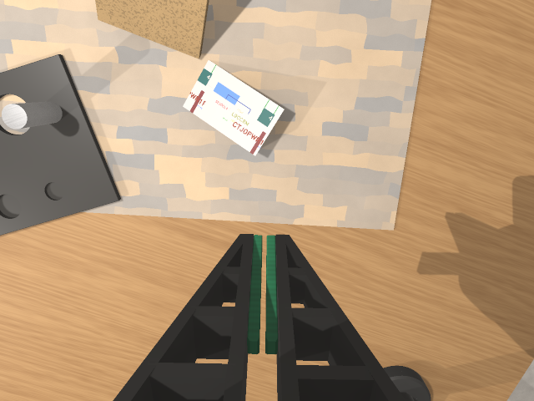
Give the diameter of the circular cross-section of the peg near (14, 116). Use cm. 2
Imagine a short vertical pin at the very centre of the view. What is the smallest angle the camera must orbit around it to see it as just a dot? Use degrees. 16
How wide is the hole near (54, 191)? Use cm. 2
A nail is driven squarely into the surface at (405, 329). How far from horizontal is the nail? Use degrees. 90
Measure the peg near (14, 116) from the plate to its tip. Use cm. 7
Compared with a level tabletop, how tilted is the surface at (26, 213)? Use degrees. 0
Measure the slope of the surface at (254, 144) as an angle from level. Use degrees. 18
